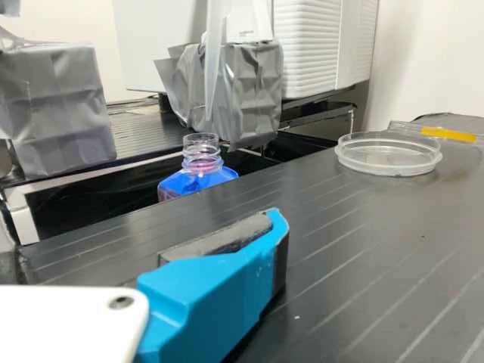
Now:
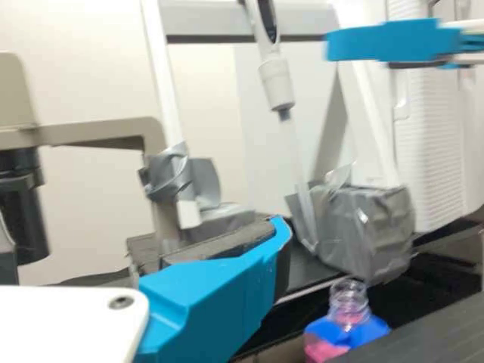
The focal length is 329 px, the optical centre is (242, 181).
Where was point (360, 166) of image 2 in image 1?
[234, 20]
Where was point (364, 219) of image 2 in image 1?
[232, 75]
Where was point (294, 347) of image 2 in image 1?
hidden
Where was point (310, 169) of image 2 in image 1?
[186, 31]
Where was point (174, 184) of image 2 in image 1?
out of view
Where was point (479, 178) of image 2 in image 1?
[353, 55]
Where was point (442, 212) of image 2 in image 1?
[313, 80]
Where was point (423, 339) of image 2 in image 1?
[268, 180]
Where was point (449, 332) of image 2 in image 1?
[293, 174]
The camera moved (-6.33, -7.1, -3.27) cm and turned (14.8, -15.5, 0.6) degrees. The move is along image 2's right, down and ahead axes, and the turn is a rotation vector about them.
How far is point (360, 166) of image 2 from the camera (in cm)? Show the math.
Same point in image 1: (234, 20)
Lens distortion: small
With the camera's turn undone = (234, 20) rotated by (-14.8, 15.5, -0.6) degrees = (321, 112)
Shift in y = 112 - 166 = -54 px
Pixels from centre = 112 - 181 = -69 px
Depth = (focal length · move down - pixels from centre · move ahead) / shift = (329 · (-7.1) - (-69) · (-3.27)) / (-54) = (-2335.9 - 225.63) / (-54) = -2561.53 / (-54) = 47.4 cm
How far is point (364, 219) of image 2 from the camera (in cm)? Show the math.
Same point in image 1: (232, 75)
Lens distortion: small
With the camera's turn undone = (232, 75) rotated by (-14.8, 15.5, -0.6) degrees = (321, 162)
Shift in y = 162 - 219 = -57 px
Pixels from centre = 162 - 181 = -19 px
Depth = (focal length · move down - pixels from centre · move ahead) / shift = (329 · (-7.1) - (-19) · (-3.27)) / (-57) = (-2335.9 - 62.13) / (-57) = -2398.03 / (-57) = 42.1 cm
